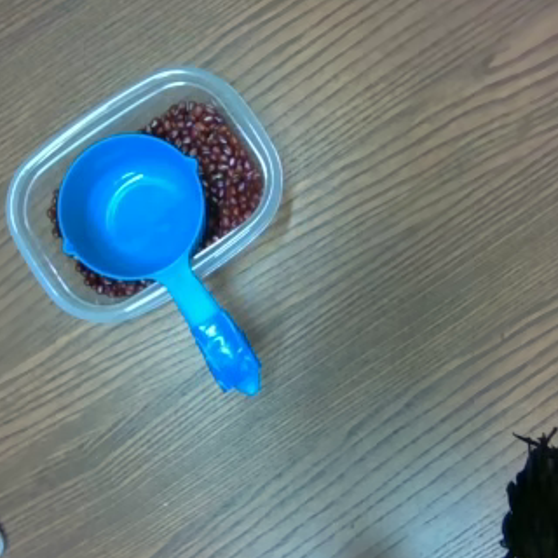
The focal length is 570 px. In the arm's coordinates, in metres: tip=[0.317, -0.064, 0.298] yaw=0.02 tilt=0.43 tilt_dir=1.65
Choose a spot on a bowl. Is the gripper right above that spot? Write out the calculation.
Bowl: pixel (171, 86)
Where the gripper would land: (262, 318)
Gap right in the image ≈ -0.055 m
Gap up in the image ≈ 0.147 m
Image right, in the arm's axes = (cos(yaw), sin(yaw)) = (cos(0.02), sin(0.02)) = (1.000, 0.020)
Image up, in the arm's axes = (-sin(yaw), cos(yaw)) = (-0.020, 1.000)
Move = gap right × image right + gap up × image up = -0.055 × (1.000, 0.020) + 0.147 × (-0.020, 1.000) = (-0.058, 0.146) m
Goal = tip + move = (0.317, -0.064) + (-0.058, 0.146) = (0.259, 0.082) m
Distance to move = √((-0.058)² + 0.146²) = 0.157 m
Lined up (within 0.02 m)? 0.157 ≥ 0.02, so no
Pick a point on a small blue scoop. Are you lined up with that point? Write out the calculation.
Small blue scoop: pixel (133, 194)
Where the gripper would land: (262, 318)
Gap right in the image ≈ -0.085 m
Gap up in the image ≈ 0.085 m
Image right, in the arm's axes = (cos(yaw), sin(yaw)) = (cos(0.02), sin(0.02)) = (1.000, 0.020)
Image up, in the arm's axes = (-sin(yaw), cos(yaw)) = (-0.020, 1.000)
Move = gap right × image right + gap up × image up = -0.085 × (1.000, 0.020) + 0.085 × (-0.020, 1.000) = (-0.087, 0.083) m
Goal = tip + move = (0.317, -0.064) + (-0.087, 0.083) = (0.230, 0.019) m
Distance to move = √((-0.087)² + 0.083²) = 0.120 m
Lined up (within 0.02 m)? 0.120 ≥ 0.02, so no
